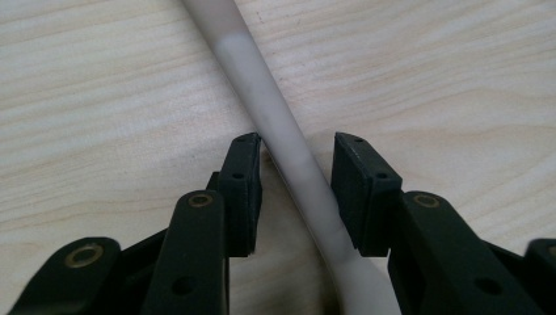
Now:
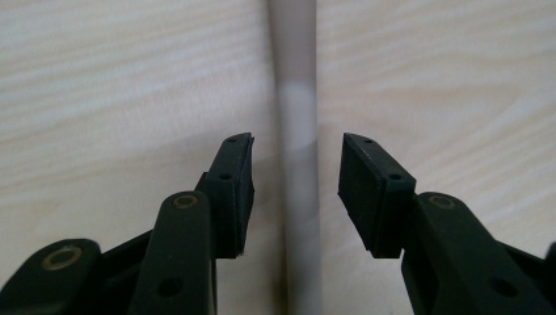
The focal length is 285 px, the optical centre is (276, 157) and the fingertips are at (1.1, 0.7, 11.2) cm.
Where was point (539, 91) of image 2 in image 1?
out of view
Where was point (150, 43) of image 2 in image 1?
[147, 78]
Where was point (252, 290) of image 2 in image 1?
out of view
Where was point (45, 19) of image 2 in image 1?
[46, 53]
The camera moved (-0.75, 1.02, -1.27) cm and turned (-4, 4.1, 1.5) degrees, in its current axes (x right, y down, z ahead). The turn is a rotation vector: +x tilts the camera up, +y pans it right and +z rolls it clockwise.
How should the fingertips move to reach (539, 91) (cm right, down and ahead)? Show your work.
Same point in image 1: out of view, so can't triangulate
Depth: about 13.4 cm
Right of the camera = (x - centre x) * depth / focal length = (539 - 276) * 13.4 / 285 = 12.4 cm
Down from the camera = (y - centre y) * depth / focal length = (91 - 157) * 13.4 / 285 = -3.1 cm
From the fingertips = (right, down, depth) - fingertips = (12.4, -3.1, 13.4) - (1.1, 0.7, 11.2) = (11.3, -3.8, 2.2) cm
If I closed now, would that point be between the fingertips? no
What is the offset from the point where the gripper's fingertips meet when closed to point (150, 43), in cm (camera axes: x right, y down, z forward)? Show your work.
Same point in image 1: (147, 78)
Lens distortion: small
Corrected for the turn = (147, 78) rotated by (4, -4.1, -1.5) degrees = (116, 57)
Parallax in x = 116 - 150 = -34 px
Pixels from centre = 116 - 276 = -160 px
Depth = (focal length * move right - pixels from centre * move ahead) / parallax = (285 * (-0.75) - (-160) * (-1.27)) / (-34) = (-213.75 - 203.2) / (-34) = -416.95 / (-34) = 12.3 cm
Right of the camera = (x - centre x) * depth / focal length = (150 - 276) * 12.3 / 285 = -5.4 cm
Down from the camera = (y - centre y) * depth / focal length = (43 - 157) * 12.3 / 285 = -4.9 cm
From the fingertips = (right, down, depth) - fingertips = (-5.4, -4.9, 12.3) - (1.1, 0.7, 11.2) = (-6.5, -5.6, 1.1) cm
If I closed now, would that point be between the fingertips? no
